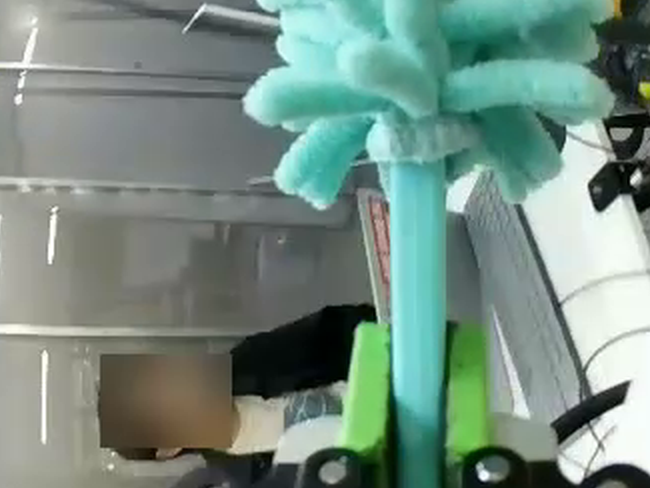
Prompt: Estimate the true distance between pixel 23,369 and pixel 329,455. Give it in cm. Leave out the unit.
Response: 276

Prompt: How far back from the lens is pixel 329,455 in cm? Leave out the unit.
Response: 11

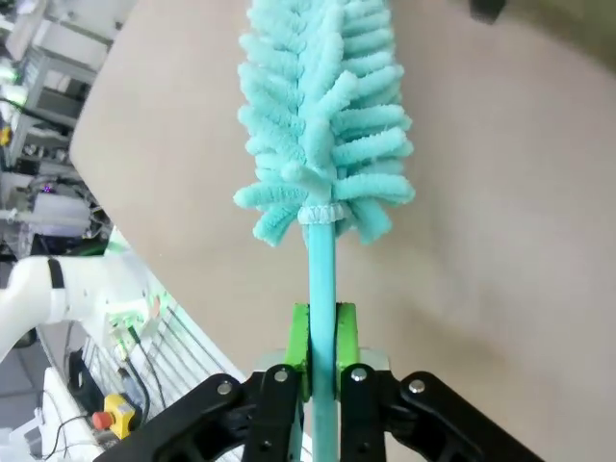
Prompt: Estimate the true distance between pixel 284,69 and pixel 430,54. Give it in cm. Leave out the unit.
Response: 20

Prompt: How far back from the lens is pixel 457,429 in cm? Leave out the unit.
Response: 7

